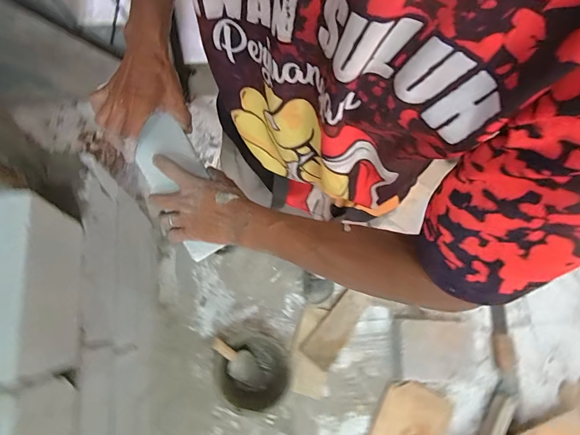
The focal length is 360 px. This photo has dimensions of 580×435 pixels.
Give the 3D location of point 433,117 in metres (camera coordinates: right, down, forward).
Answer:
(0.082, -0.057, 0.215)

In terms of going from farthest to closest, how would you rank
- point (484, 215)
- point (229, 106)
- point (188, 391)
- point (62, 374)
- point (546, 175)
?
point (188, 391), point (62, 374), point (229, 106), point (484, 215), point (546, 175)

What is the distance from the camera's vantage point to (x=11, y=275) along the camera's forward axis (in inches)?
18.04

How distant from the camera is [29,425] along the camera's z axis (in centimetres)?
45.1

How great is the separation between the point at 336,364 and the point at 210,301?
0.479 metres

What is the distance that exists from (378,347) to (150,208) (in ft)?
3.084

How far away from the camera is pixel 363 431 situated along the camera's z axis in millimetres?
1184

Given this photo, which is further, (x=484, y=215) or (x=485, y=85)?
(x=484, y=215)

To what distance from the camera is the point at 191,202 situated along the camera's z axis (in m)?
0.442

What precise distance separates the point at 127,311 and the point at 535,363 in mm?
1358

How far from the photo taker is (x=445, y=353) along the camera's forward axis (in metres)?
1.203

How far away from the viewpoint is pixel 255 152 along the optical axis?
457mm

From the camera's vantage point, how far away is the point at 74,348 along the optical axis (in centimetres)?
59.5

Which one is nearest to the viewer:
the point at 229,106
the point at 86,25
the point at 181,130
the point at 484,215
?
the point at 484,215

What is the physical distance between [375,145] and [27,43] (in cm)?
116.5

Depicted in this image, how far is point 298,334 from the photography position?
1229 millimetres

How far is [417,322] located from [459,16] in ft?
3.941

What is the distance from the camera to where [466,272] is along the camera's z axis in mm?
281

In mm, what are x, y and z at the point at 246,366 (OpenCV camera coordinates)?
(-139, 472, 1144)

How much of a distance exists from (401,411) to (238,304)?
63.7 centimetres

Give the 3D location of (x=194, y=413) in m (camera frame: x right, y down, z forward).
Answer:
(-0.304, 0.622, 1.136)

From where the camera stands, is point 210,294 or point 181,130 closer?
point 181,130

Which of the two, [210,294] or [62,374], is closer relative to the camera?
[62,374]
